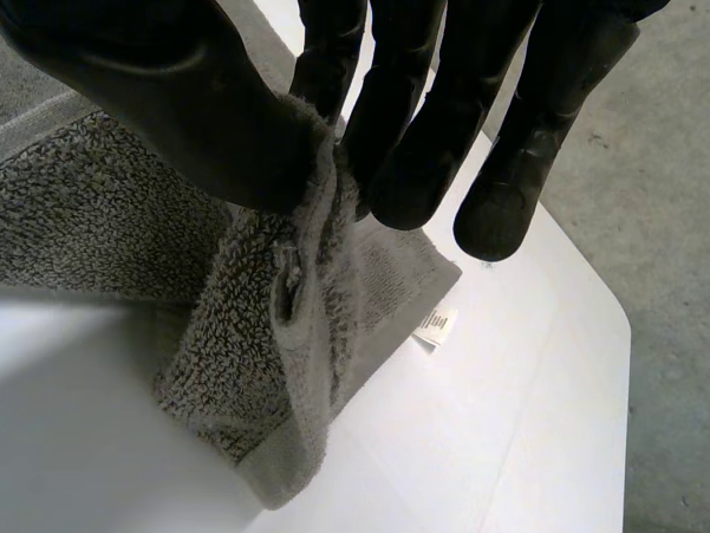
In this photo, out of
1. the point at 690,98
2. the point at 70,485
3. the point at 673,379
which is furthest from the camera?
the point at 673,379

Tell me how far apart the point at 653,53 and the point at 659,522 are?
726 mm

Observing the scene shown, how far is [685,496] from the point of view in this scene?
29.23 inches

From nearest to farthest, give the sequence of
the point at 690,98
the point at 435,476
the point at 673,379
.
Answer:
the point at 435,476
the point at 690,98
the point at 673,379

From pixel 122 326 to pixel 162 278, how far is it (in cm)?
2.6

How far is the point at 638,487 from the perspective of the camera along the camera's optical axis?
0.775 meters

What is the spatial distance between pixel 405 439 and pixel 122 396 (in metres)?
0.155

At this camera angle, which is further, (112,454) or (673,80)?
(673,80)

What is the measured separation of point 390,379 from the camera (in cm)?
28.1

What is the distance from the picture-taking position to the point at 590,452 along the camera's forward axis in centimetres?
40.4

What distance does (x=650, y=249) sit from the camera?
0.638 m

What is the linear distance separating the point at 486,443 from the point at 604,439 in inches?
7.63

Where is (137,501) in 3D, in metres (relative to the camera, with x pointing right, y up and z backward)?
(-0.079, -0.086, -0.168)

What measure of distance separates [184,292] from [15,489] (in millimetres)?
89

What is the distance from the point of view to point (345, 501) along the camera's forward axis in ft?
0.727

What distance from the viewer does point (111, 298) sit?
0.192 meters

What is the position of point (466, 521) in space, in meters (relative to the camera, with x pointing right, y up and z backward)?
(0.063, -0.144, -0.266)

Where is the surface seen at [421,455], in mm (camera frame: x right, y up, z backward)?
(37, -108, -267)

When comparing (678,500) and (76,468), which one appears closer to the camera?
(76,468)

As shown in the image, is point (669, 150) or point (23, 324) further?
point (669, 150)

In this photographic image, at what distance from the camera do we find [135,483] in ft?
0.556

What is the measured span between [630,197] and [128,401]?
0.655m

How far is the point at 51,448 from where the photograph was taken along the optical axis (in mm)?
158
